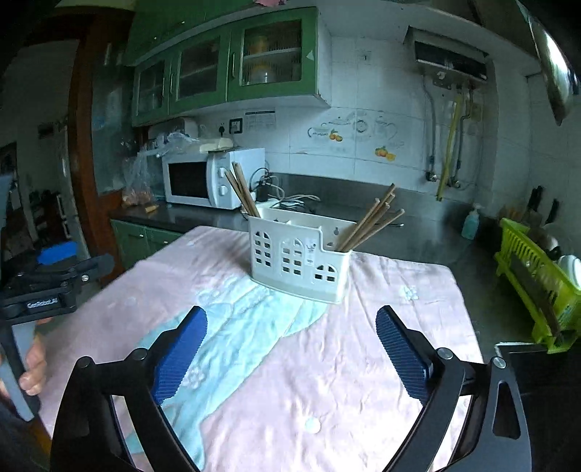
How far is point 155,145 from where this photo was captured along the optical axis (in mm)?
1075

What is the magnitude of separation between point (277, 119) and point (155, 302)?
3.335 feet

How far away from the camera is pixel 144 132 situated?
3.561 ft

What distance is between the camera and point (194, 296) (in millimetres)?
408

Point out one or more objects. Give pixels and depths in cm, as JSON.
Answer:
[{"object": "pink-and-blue cloth", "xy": [327, 363], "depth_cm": 28.6}, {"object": "white microwave", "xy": [212, 178], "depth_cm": 84.3}]

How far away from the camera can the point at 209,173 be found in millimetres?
835

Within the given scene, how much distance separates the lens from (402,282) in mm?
463

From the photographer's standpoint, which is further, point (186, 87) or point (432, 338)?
point (186, 87)

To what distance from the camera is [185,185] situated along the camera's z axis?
93.8 centimetres

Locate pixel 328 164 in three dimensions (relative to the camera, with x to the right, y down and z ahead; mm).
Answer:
(193, -408, 1042)

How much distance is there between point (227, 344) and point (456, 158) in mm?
1147

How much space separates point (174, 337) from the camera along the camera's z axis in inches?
3.19

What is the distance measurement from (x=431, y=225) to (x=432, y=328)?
720 mm

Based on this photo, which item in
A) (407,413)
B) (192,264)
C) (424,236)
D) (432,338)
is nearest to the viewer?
(407,413)

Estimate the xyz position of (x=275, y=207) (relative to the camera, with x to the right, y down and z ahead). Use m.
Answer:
(-0.064, -0.171, 0.967)

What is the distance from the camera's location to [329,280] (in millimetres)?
390

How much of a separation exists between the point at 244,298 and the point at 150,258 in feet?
1.031

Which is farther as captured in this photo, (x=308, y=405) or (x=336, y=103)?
(x=336, y=103)
